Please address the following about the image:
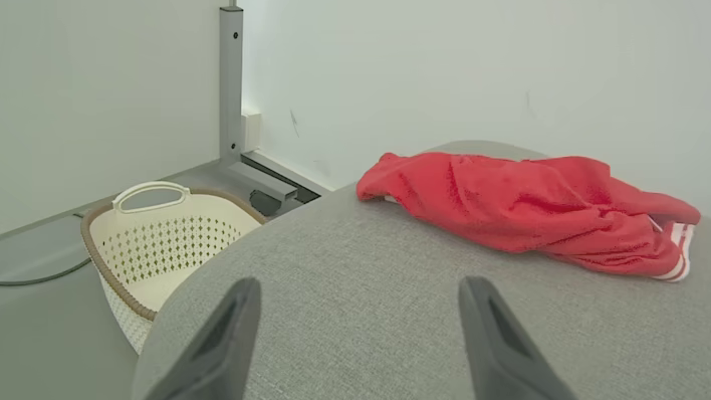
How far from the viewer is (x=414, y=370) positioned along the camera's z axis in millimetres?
273

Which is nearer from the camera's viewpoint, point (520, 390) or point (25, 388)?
point (520, 390)

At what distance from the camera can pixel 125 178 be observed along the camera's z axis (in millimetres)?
896

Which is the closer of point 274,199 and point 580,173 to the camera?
point 580,173

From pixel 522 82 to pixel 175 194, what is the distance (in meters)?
0.582

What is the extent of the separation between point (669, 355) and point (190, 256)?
0.723m

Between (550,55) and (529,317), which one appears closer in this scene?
(529,317)

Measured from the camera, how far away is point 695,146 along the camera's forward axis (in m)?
0.666

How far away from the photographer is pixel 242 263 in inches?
14.01

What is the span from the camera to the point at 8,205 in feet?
2.390

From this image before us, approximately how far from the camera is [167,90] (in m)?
0.917

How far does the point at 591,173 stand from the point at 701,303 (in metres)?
0.133

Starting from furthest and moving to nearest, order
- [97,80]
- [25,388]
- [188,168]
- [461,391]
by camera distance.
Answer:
[188,168] > [97,80] > [25,388] > [461,391]

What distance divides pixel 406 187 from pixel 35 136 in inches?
24.70

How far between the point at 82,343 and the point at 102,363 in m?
0.056

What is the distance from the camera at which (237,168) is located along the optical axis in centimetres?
107.8

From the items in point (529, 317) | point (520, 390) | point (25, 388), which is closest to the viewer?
point (520, 390)

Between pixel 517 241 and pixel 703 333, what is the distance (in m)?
0.136

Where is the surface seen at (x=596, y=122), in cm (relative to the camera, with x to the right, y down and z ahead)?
(35.3, -11.3, 73.2)

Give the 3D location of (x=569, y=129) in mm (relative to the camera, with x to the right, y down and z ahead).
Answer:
(325, -106, 755)

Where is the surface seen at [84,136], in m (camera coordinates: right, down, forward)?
(-0.440, -0.103, 0.804)

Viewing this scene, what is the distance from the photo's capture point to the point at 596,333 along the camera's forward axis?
30.0 centimetres

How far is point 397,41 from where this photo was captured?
0.887 meters
